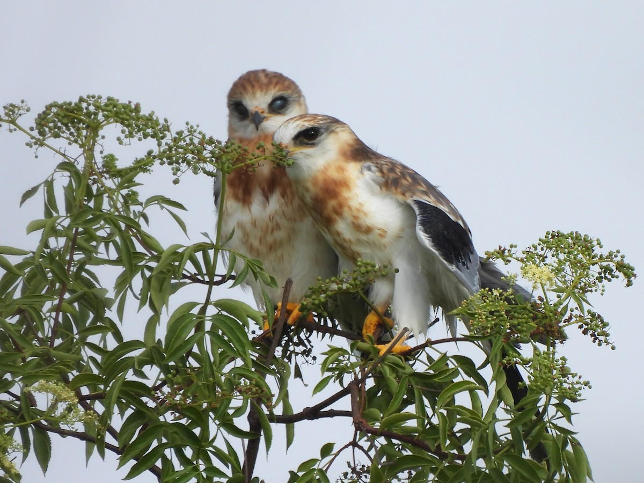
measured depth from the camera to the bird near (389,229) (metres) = 1.033
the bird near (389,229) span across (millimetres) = 103
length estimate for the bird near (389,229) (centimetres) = 35.0
